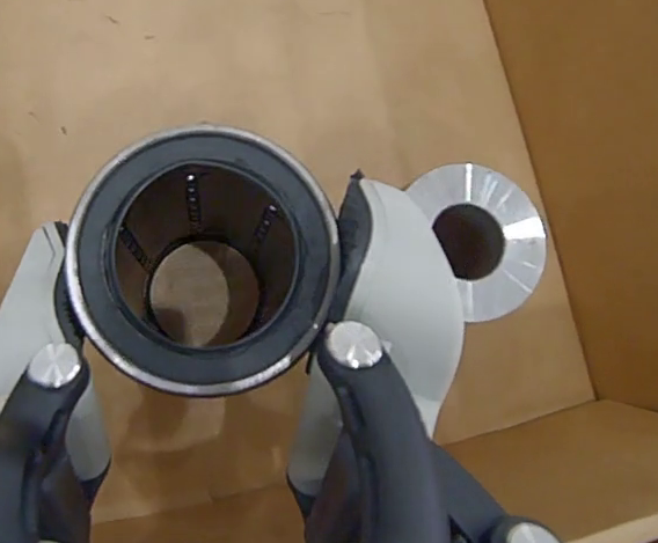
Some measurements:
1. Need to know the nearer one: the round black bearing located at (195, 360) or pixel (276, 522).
round black bearing located at (195, 360)
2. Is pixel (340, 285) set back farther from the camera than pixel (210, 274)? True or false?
False
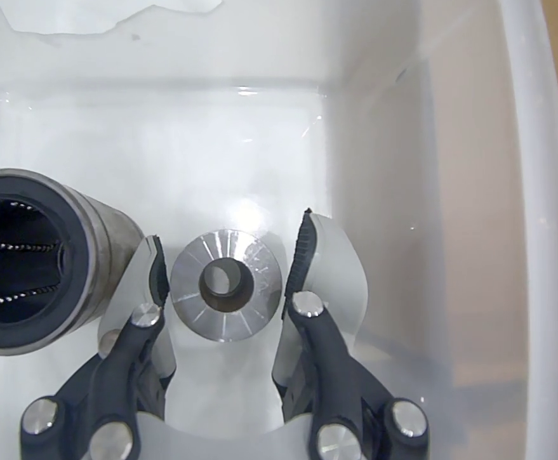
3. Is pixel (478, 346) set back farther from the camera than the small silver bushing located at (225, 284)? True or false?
False
